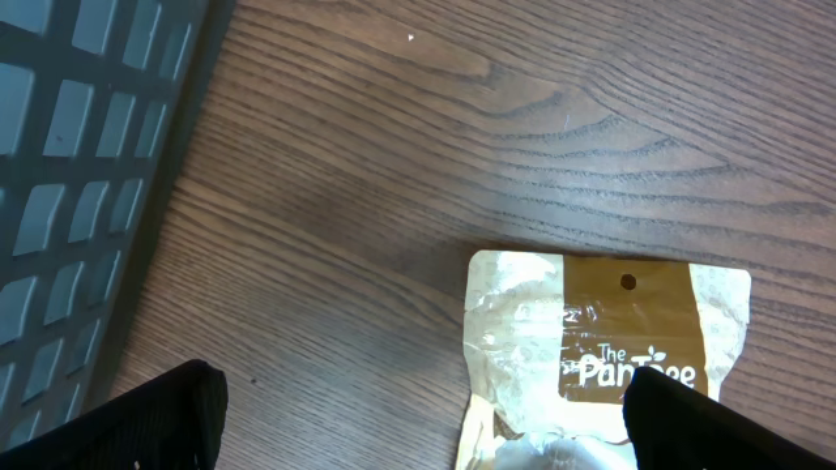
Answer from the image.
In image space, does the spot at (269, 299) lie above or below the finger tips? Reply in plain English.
In the picture, the spot at (269, 299) is above the finger tips.

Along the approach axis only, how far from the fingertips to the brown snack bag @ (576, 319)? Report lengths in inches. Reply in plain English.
The axial distance from the jaws to the brown snack bag @ (576, 319) is 3 inches.

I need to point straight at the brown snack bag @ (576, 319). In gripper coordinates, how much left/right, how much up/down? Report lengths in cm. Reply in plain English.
The in-plane displacement from the gripper axis to the brown snack bag @ (576, 319) amounts to 7 centimeters right and 4 centimeters down.

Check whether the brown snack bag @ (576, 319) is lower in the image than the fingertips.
No.

